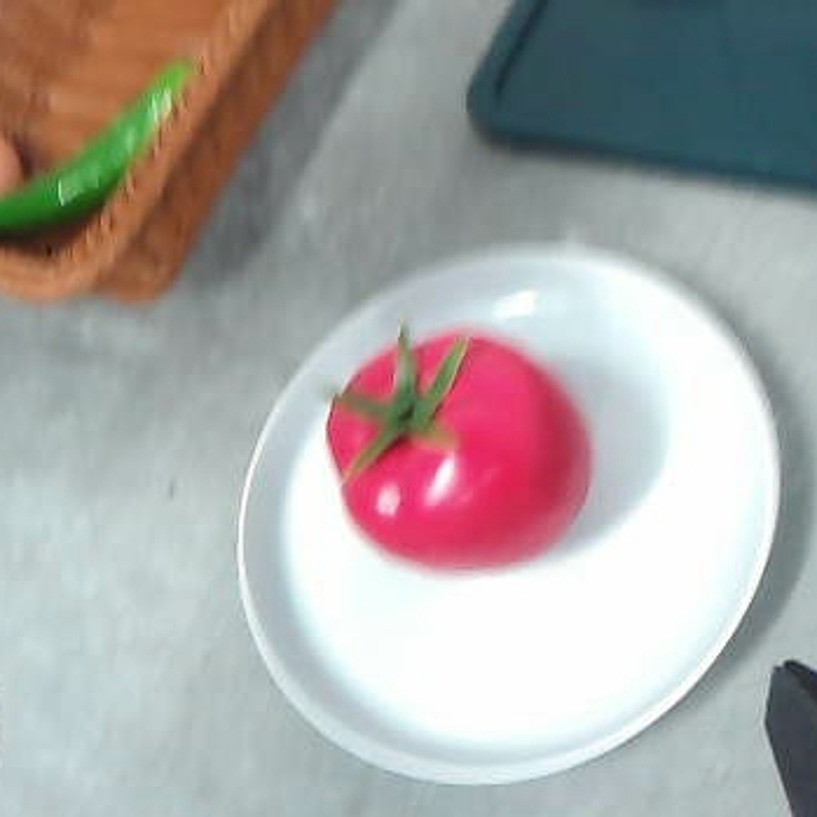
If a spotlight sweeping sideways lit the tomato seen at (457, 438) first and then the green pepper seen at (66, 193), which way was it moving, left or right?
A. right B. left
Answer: B.
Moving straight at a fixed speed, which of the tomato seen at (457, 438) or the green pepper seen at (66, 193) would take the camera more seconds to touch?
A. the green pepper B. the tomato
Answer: A.
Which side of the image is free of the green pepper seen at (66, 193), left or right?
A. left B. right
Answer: B.
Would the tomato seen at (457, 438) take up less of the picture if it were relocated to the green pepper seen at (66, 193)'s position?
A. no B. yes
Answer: B.
